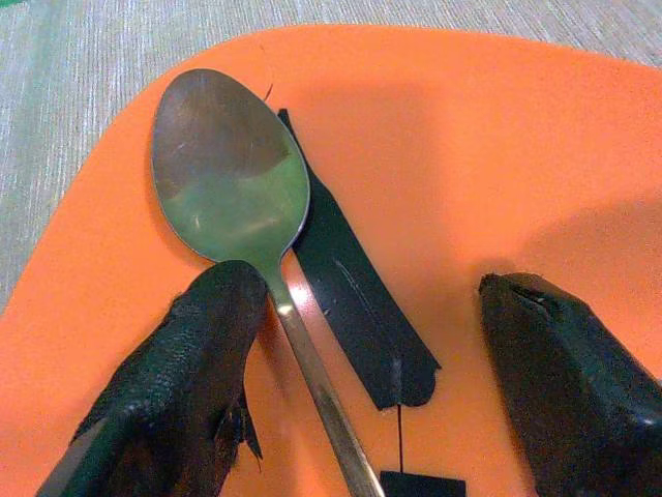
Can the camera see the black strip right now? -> Yes
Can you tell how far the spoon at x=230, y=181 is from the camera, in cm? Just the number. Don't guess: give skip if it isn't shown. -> 11.2
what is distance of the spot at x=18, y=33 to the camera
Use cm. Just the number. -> 16.5
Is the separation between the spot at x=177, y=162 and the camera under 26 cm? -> Yes
